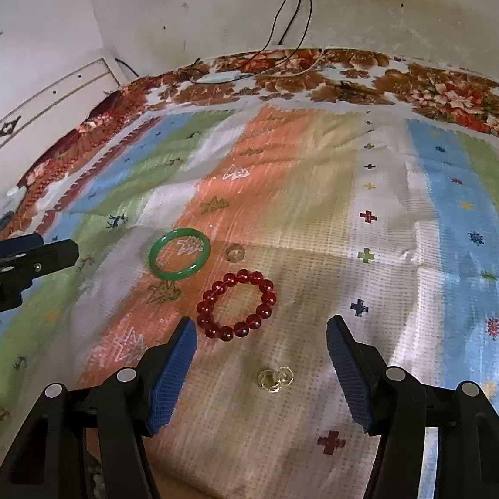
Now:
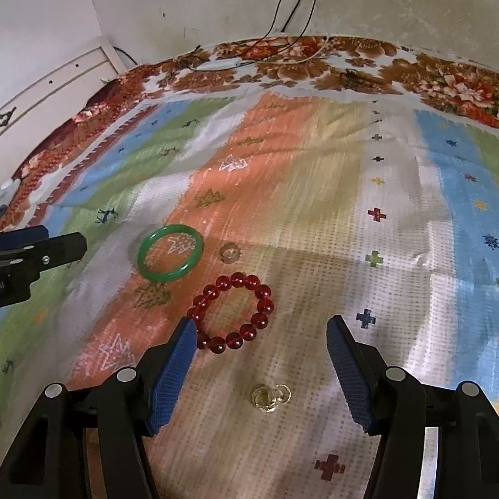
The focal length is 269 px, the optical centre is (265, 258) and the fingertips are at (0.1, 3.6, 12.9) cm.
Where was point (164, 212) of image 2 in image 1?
[173, 217]
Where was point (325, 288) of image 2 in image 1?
[322, 282]
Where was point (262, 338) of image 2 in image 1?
[266, 327]
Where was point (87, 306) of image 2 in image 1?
[100, 304]
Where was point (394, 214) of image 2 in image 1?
[384, 216]
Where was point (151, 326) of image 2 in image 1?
[163, 319]
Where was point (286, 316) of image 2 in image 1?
[287, 307]
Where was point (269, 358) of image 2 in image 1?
[272, 344]
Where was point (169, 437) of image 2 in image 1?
[181, 420]
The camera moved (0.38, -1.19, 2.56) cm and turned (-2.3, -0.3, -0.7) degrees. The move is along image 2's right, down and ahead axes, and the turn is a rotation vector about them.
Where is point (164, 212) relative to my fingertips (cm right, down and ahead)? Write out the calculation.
In image 1: (173, 217)
Lens distortion: small
Corrected for the turn = (173, 217) rotated by (2.3, 0.3, 0.7) degrees = (175, 205)
Disparity in x = 175 - 164 = 11 px
Pixels from centre = 175 - 265 = -90 px
Depth = (focal length × move right - pixels from centre × move ahead) / disparity = (269 × 0.38 - (-90) × 2.56) / 11 = (102.22 - (-230.4)) / 11 = 332.62 / 11 = 30.2 cm
Right of the camera ≈ -12.0 cm
Down from the camera ≈ -5.5 cm
Offset = (right, down, depth) - fingertips = (-12.0, -5.5, 30.2) - (0.1, 3.6, 12.9) = (-12.1, -9.1, 17.3) cm
Between the fingers? no
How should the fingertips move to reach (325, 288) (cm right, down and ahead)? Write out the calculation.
In image 1: (322, 282)
Lens distortion: small
Corrected for the turn = (322, 282) rotated by (2.3, 0.3, 0.7) degrees = (323, 272)
Disparity in y = 272 - 288 = -16 px
Pixels from centre = 272 - 258 = 14 px
Depth = (focal length × move down - pixels from centre × move ahead) / disparity = (269 × (-1.19) - 14 × 2.56) / (-16) = (-320.11 - 35.84) / (-16) = -355.95 / (-16) = 22.2 cm
Right of the camera = (x - centre x) × depth / focal length = (325 - 265) × 22.2 / 269 = 5.0 cm
Down from the camera = (y - centre y) × depth / focal length = (288 - 258) × 22.2 / 269 = 2.5 cm
Offset = (right, down, depth) - fingertips = (5.0, 2.5, 22.2) - (0.1, 3.6, 12.9) = (4.9, -1.1, 9.3) cm
Between the fingers? no
